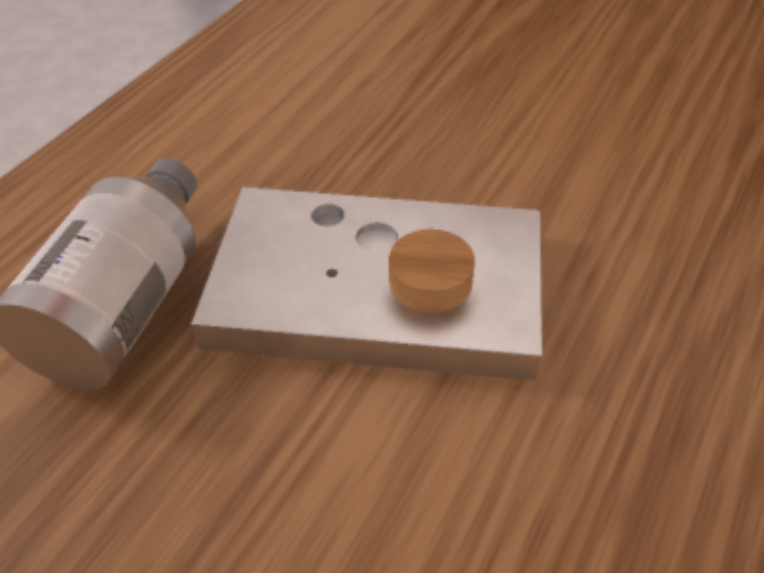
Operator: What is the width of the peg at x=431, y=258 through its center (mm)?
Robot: Around 50 mm
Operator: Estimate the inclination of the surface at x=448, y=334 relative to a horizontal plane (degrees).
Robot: Around 0°
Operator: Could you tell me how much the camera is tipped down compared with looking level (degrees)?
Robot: Around 48°
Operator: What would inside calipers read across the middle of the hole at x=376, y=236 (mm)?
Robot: Around 27 mm
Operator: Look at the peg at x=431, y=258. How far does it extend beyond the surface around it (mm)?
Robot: Around 19 mm
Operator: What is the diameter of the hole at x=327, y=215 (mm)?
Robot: Around 21 mm
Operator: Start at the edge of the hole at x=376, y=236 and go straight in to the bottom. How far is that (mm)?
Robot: Around 6 mm
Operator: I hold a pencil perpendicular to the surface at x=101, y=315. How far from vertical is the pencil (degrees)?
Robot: Around 56°
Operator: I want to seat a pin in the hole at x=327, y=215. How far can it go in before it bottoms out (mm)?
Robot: Around 9 mm
